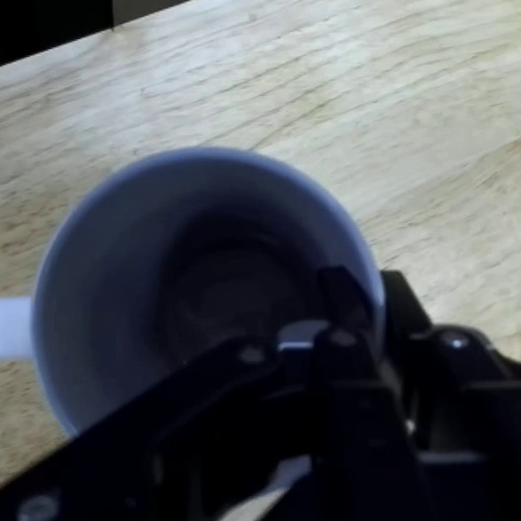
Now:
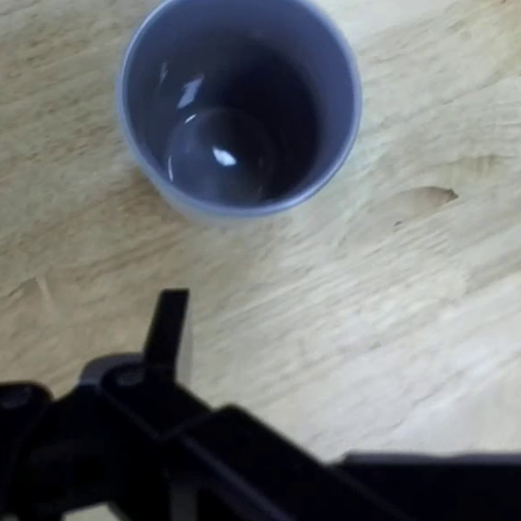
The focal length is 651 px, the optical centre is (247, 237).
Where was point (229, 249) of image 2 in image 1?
hidden
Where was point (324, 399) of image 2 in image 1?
out of view
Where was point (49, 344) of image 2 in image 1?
out of view
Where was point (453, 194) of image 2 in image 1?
hidden
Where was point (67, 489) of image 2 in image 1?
on the gripper
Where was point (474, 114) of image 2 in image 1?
out of view
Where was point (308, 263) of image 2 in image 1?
hidden
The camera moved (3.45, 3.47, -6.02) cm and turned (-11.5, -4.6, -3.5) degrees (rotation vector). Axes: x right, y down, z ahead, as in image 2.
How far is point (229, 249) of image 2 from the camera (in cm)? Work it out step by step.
Match in image 1: hidden, so can't triangulate
Estimated depth ≈ 34.6 cm
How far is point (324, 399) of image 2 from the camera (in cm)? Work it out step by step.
Match in image 1: out of view, so can't triangulate
Estimated depth ≈ 34.7 cm
